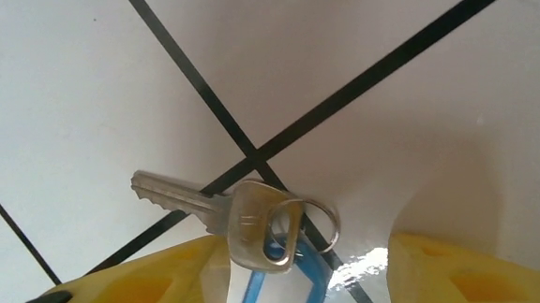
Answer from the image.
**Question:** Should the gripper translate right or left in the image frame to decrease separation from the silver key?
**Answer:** left

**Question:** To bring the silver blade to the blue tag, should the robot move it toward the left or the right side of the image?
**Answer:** right

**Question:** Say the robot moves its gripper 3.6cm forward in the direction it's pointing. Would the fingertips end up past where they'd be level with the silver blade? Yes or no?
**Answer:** yes

